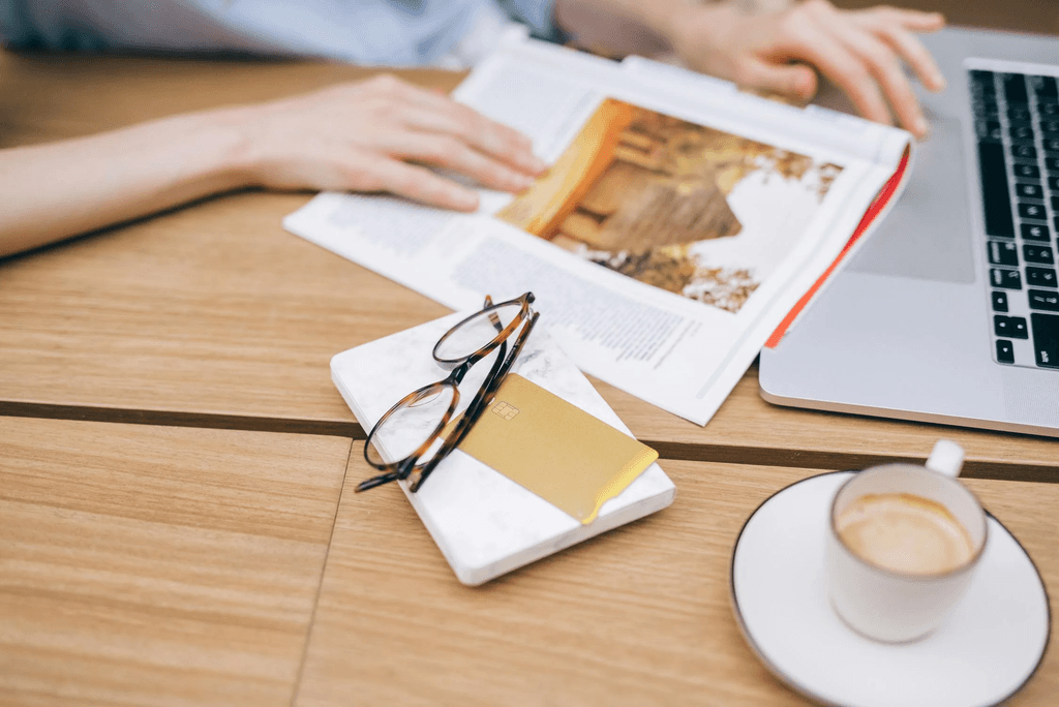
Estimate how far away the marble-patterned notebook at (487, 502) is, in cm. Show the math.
Opposite edges: (428, 321), (571, 546)
Real size ≈ 15.8 cm
Size in the image = √((571 - 428)² + (546 - 321)²) = 267 px
Focal length ≈ 770 px
Distance from the camera = focal length × real size / size in the image = 770 × 15.8 / 267 = 45.6 cm
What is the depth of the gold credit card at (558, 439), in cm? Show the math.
Opposite edges: (487, 408), (623, 489)
Real size ≈ 9.8 cm
Size in the image = √((623 - 487)² + (489 - 408)²) = 158 px
Distance from the camera = focal length × real size / size in the image = 770 × 9.8 / 158 = 47.8 cm
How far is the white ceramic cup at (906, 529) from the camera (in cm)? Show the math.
Opposite edges: (902, 464), (902, 642)
Real size ≈ 8.6 cm
Size in the image = 642 - 464 = 178 px
Distance from the camera = focal length × real size / size in the image = 770 × 8.6 / 178 = 37.2 cm
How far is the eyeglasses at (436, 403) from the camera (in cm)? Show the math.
Opposite edges: (523, 293), (377, 486)
Real size ≈ 15.7 cm
Size in the image = √((523 - 377)² + (486 - 293)²) = 242 px
Distance from the camera = focal length × real size / size in the image = 770 × 15.7 / 242 = 50.0 cm
